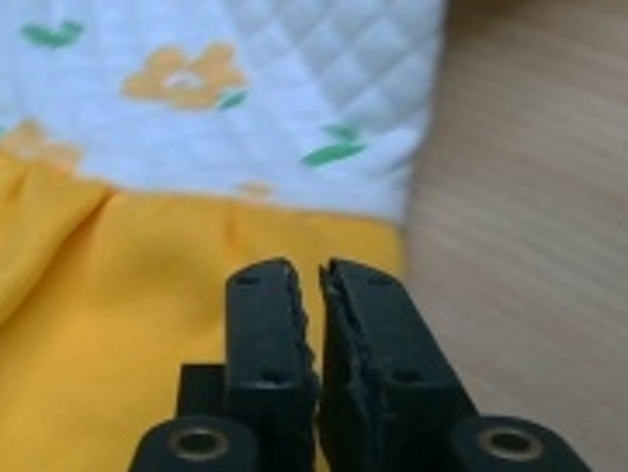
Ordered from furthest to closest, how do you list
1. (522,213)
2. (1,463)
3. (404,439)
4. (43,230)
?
1. (522,213)
2. (43,230)
3. (1,463)
4. (404,439)

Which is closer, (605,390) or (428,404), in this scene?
(428,404)

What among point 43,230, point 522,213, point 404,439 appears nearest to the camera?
point 404,439

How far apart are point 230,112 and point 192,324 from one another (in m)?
0.058

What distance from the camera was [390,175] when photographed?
161 mm

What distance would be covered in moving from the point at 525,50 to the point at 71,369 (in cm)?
13.7

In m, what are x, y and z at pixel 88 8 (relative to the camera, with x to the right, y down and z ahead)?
(-0.059, -0.059, 0.194)

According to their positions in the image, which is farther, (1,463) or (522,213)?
(522,213)

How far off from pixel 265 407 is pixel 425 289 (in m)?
0.086

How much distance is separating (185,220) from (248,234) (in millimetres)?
12

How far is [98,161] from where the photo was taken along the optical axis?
160 mm

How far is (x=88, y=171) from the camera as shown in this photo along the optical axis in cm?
15.8

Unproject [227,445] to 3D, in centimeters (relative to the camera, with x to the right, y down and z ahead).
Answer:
(-0.8, 2.0, 7.0)

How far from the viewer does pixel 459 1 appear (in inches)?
8.32

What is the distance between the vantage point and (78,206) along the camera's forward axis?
151 mm

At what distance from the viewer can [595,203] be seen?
0.560 feet

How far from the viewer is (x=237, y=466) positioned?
0.219 ft

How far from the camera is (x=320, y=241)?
14.0 cm

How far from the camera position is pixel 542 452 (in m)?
0.071

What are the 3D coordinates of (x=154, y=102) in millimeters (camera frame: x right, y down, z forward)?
(-37, -31, 172)

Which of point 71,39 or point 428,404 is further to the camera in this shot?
point 71,39

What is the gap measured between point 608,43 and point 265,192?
0.105 m
